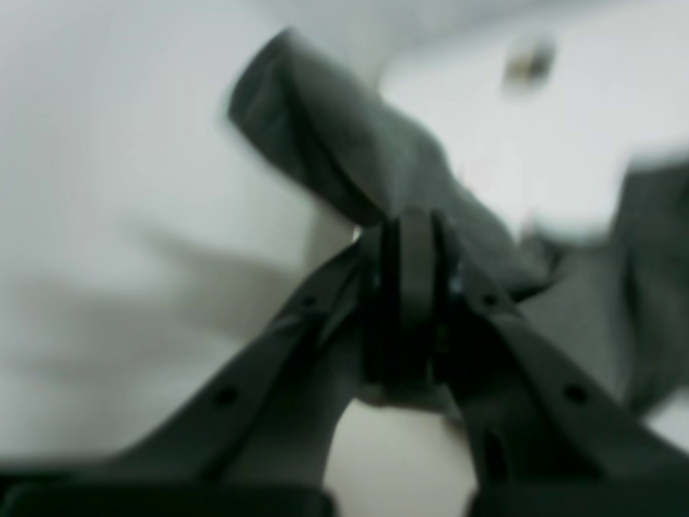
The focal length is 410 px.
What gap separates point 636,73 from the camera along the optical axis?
1.220 ft

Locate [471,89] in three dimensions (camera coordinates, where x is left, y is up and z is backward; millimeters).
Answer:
(-163, 216, -501)

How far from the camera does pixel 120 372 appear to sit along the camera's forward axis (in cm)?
49.9

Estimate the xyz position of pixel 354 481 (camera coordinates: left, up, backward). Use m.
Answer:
(-0.012, -0.218, -0.399)

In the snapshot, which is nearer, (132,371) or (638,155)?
(638,155)

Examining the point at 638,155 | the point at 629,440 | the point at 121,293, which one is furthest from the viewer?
the point at 121,293

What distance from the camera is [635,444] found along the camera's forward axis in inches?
1.91

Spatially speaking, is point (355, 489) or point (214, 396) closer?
point (214, 396)

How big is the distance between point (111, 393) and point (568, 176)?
546mm

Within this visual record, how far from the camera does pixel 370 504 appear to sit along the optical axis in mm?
381

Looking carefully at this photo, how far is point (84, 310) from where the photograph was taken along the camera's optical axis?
1.541ft

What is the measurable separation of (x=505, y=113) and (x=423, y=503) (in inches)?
16.52

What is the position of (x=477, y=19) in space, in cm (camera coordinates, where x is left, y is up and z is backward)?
(-18.7, 33.5, -54.7)

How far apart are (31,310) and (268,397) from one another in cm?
47.6

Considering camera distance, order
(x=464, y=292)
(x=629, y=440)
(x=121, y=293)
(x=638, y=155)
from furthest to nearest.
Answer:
(x=121, y=293), (x=638, y=155), (x=464, y=292), (x=629, y=440)

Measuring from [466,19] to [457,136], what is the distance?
0.203m

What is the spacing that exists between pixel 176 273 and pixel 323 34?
1.380ft

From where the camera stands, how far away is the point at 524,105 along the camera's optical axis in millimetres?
443

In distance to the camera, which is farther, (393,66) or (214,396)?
(393,66)

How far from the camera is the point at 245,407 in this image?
63 mm

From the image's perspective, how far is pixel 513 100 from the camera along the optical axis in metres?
0.454

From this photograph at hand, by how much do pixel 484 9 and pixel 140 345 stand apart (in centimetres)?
61.5

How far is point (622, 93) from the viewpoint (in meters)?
0.375
